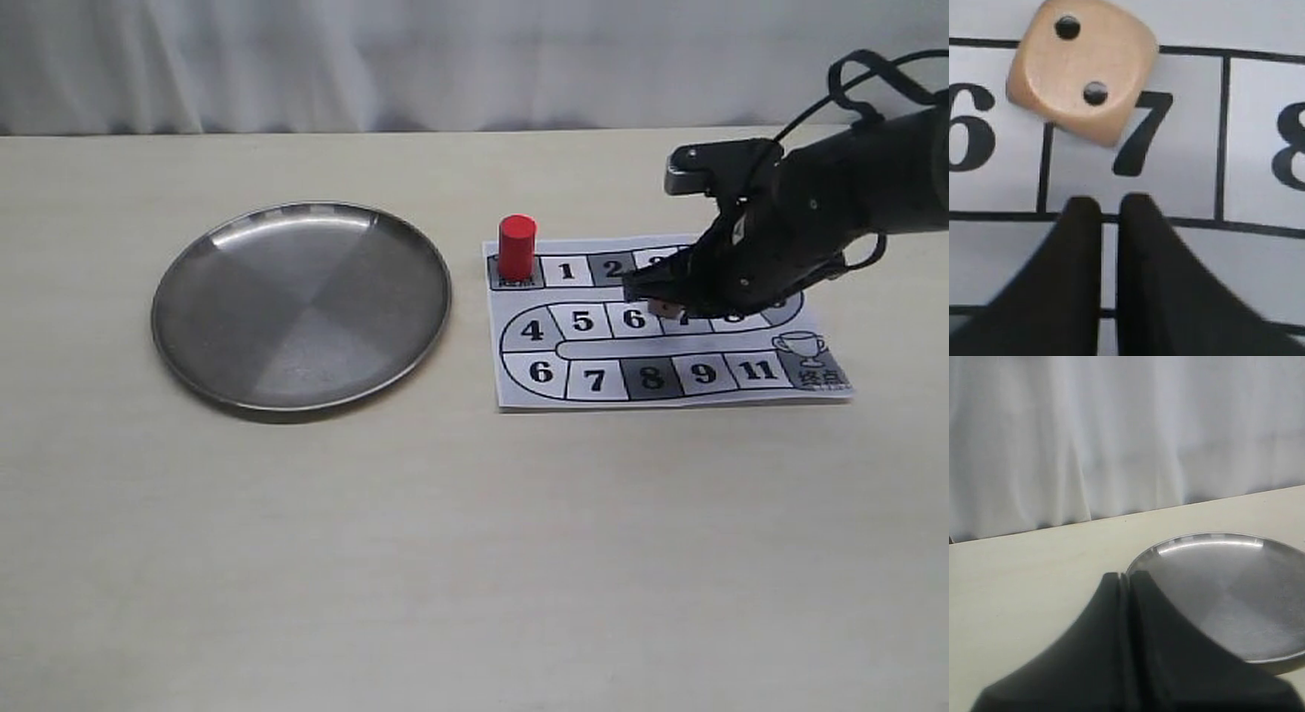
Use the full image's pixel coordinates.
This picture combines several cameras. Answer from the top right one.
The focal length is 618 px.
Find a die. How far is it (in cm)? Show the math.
Position in the image: (1080, 78)
Opposite edges: (1055, 124), (1109, 3)
Size in the image = √((1109 − 1055)² + (124 − 3)²) = 133 px
True size ≈ 3.0 cm
Depth = focal length × true size ÷ size in the image = 618 × 3.0 ÷ 133 = 13.9 cm
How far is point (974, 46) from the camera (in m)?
0.164
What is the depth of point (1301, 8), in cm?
16.6
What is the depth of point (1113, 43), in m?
0.136
